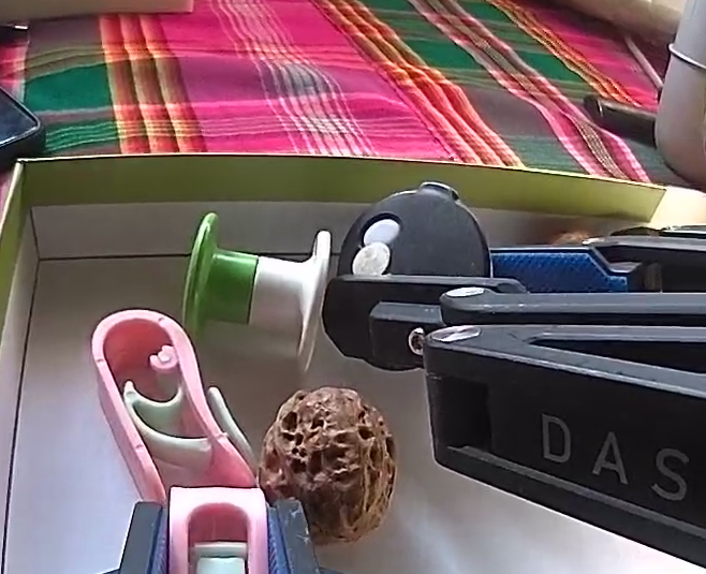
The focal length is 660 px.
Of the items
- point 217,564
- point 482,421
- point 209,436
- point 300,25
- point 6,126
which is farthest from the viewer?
point 300,25

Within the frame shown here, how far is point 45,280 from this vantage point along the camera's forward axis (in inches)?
6.63

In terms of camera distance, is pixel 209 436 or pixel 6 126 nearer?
pixel 209 436

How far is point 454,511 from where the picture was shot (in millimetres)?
147

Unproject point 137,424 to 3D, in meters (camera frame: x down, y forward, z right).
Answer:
(0.028, 0.127, -0.043)

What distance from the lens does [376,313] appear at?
0.135 meters

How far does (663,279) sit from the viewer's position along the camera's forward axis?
5.39 inches

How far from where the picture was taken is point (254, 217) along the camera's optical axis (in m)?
0.180

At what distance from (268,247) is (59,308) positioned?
2.40 inches

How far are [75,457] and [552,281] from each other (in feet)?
0.377

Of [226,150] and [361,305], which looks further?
[226,150]

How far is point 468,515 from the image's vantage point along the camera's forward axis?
0.481 feet

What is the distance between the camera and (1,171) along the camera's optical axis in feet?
0.661

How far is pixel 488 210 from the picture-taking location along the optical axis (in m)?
0.196

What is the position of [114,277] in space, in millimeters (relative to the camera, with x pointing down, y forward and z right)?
(-3, 174, -65)

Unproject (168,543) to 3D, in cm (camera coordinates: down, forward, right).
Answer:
(4.4, 10.4, -3.1)

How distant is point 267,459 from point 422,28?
1.017 ft

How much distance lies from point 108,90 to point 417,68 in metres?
0.152

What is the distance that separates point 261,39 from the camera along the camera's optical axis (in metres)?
0.312

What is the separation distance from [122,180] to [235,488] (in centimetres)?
8.9

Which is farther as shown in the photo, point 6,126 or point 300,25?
point 300,25

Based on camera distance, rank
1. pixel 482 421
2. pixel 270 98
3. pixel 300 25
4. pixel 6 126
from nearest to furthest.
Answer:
pixel 482 421, pixel 6 126, pixel 270 98, pixel 300 25

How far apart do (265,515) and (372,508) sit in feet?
0.070
